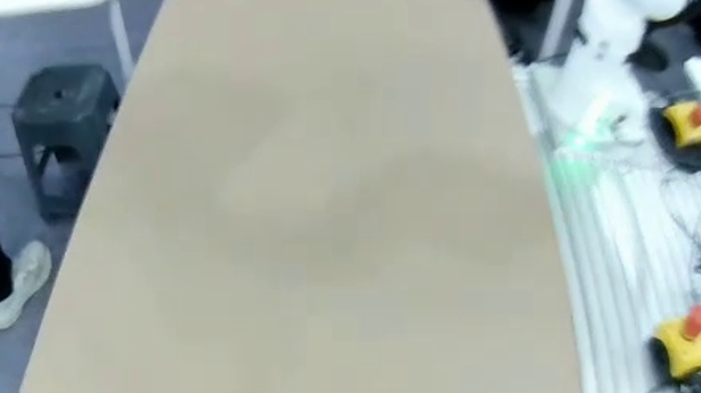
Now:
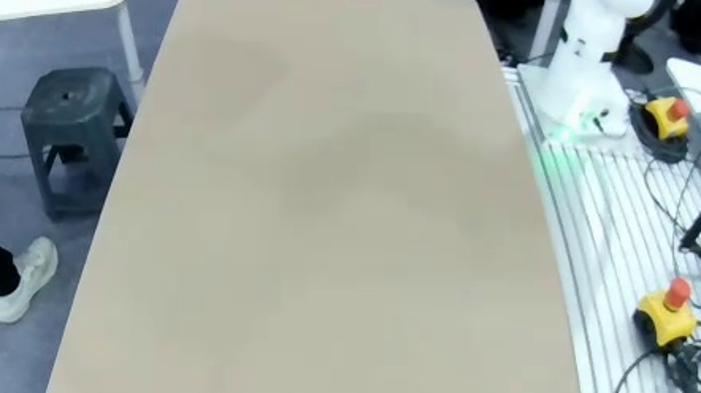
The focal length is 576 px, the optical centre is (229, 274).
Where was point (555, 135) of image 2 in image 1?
[568, 142]
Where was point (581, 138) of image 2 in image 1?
[595, 146]
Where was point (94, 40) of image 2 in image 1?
[85, 36]
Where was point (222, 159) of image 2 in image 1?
[204, 173]
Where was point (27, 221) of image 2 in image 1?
[20, 223]
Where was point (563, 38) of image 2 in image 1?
[580, 38]
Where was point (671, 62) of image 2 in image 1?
[691, 62]
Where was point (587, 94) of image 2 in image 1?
[604, 98]
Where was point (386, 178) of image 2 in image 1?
[382, 195]
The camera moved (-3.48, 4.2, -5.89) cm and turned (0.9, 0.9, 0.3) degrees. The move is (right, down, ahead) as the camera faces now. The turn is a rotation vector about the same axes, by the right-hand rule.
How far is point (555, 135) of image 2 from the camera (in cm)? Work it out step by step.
Match in image 1: (568, 142)
Lens distortion: too large to triangulate
Depth ≈ 96.0 cm
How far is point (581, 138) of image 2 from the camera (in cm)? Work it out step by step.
Match in image 1: (595, 146)
Lens distortion: too large to triangulate
Depth ≈ 95.1 cm
